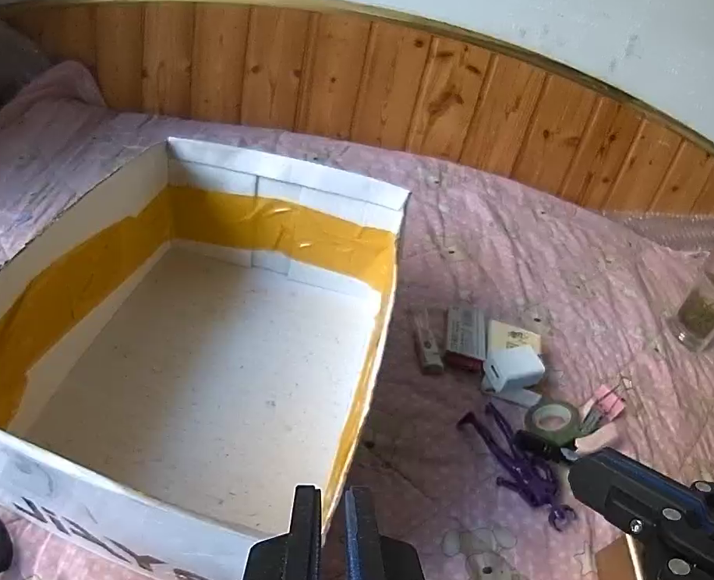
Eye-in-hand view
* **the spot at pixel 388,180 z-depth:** 684 millimeters.
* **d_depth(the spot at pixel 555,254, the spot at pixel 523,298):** 103 millimeters.
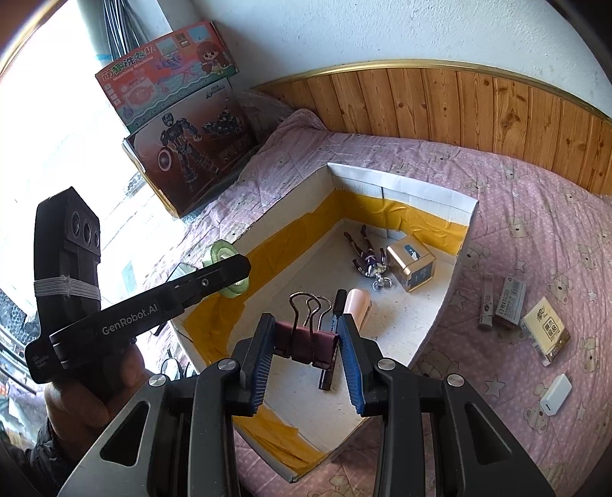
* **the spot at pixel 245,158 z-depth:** 794 millimeters.
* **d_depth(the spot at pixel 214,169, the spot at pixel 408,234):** 426 millimeters.
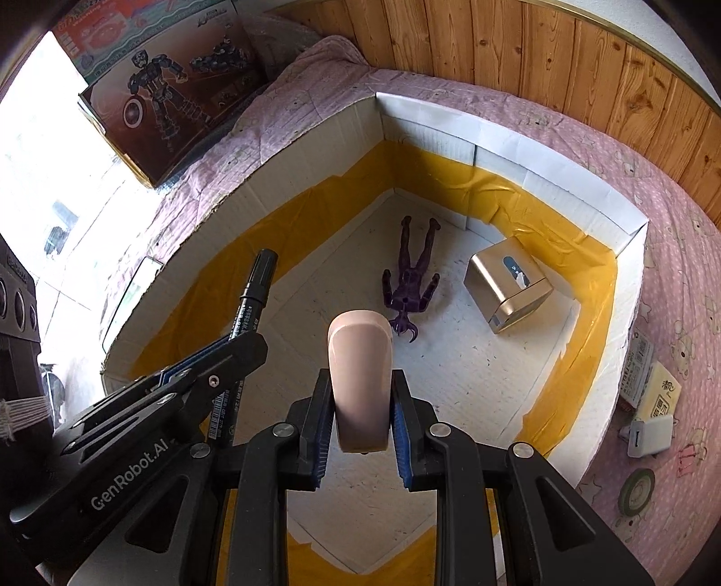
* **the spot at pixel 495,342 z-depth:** 200 millimeters.
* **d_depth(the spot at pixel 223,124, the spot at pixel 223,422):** 384 millimeters.
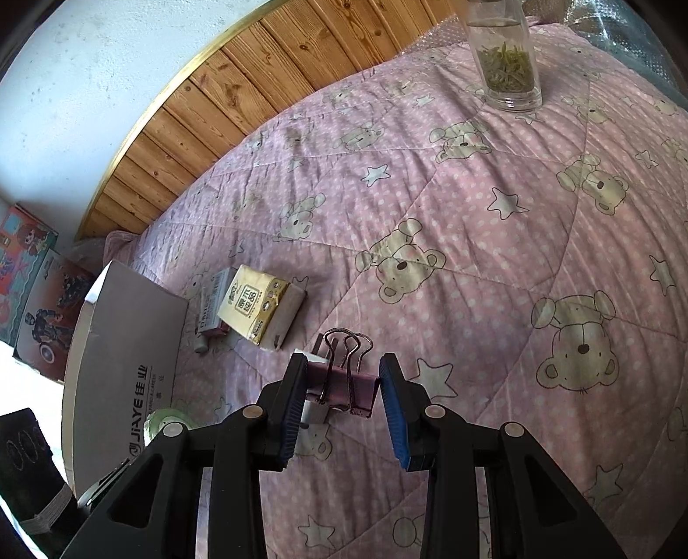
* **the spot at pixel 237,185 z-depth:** 396 millimeters.
